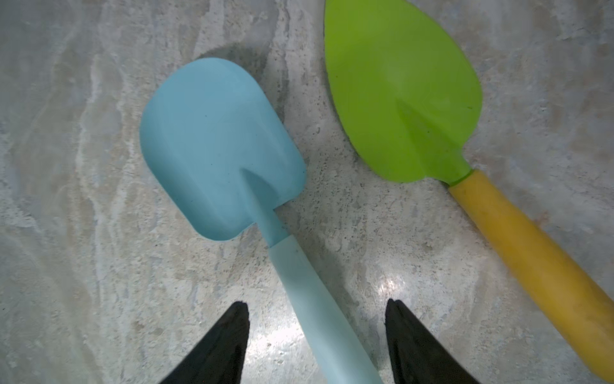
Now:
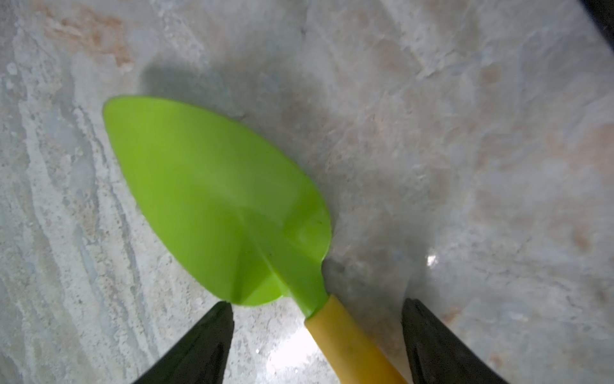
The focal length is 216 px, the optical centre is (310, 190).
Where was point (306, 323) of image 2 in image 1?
[449, 188]
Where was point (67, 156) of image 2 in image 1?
[250, 16]
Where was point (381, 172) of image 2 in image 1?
[516, 98]
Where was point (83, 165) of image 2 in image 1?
[267, 28]
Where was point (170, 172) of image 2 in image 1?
[361, 48]
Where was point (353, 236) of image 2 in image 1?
[483, 143]
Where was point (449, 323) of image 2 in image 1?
[538, 226]
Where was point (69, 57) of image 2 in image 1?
out of view
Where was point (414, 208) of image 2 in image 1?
[533, 131]
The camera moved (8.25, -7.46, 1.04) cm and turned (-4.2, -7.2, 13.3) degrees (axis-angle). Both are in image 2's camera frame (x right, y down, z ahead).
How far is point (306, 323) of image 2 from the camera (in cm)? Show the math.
Match in image 1: (449, 188)
Lens distortion: small, but non-square pixels can throw off triangulation
Depth ≈ 8.8 cm
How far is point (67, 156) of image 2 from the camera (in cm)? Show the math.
Match in image 1: (250, 16)
Lens distortion: small, but non-square pixels can throw off triangulation
Depth ≈ 10.6 cm
